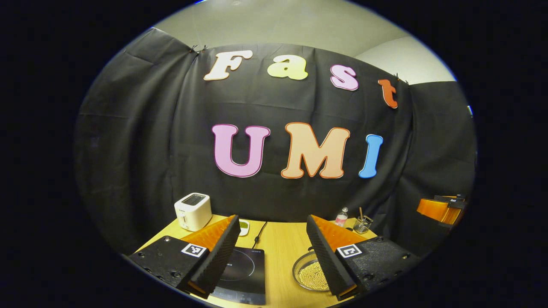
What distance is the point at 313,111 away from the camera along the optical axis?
0.615 m

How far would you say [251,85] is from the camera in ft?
1.982

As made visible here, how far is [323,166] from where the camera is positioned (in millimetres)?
649

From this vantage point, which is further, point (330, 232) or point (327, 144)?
point (327, 144)

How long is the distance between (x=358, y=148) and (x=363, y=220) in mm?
468

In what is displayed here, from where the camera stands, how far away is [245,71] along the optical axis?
1.948ft

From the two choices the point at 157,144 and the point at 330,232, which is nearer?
the point at 330,232

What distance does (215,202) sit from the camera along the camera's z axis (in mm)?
683

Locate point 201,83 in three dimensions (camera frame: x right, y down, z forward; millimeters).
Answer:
(-421, -492, 601)

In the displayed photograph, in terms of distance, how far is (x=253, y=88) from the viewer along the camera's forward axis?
0.606 m

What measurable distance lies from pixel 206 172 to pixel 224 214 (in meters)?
0.294

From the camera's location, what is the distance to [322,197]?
2.220 feet

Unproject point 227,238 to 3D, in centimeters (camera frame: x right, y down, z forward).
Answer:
(-4.0, 8.1, 9.5)

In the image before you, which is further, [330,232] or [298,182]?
[298,182]

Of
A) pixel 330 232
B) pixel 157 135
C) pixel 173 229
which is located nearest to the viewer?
pixel 330 232

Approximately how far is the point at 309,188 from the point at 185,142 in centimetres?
72.6

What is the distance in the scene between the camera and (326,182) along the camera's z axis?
26.14 inches

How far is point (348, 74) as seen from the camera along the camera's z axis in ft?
1.911

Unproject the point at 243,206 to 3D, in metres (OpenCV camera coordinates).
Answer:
(-0.164, 0.304, 0.684)

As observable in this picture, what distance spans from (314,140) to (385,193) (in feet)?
2.213

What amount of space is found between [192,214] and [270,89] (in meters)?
0.752

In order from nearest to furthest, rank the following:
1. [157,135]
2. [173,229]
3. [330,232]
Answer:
1. [330,232]
2. [173,229]
3. [157,135]

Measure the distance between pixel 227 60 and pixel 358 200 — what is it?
1238 mm
